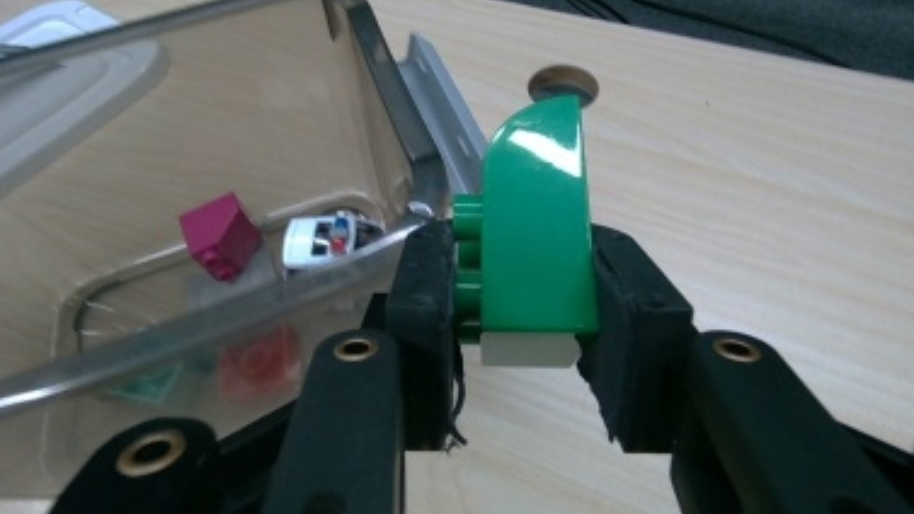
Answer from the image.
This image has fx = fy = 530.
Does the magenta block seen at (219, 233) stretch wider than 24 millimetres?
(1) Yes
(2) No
(1)
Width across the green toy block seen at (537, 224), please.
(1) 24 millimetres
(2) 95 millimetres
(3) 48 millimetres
(1)
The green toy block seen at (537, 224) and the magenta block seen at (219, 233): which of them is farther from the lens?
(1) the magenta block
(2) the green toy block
(1)
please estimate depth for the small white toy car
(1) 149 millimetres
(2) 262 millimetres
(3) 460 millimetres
(2)
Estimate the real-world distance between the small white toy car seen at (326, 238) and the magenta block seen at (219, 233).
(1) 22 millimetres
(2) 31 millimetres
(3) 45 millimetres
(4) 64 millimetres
(4)
